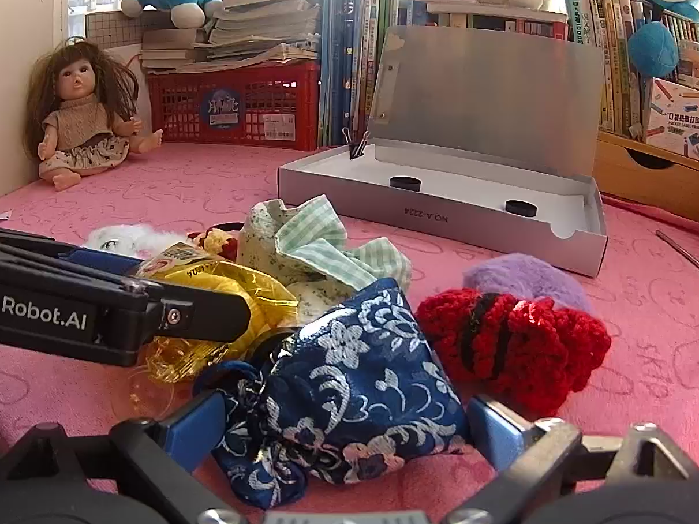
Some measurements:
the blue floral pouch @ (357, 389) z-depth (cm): 14.0
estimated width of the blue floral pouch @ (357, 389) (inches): 2.3
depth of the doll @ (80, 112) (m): 0.533
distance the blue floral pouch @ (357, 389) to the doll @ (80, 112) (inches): 25.8
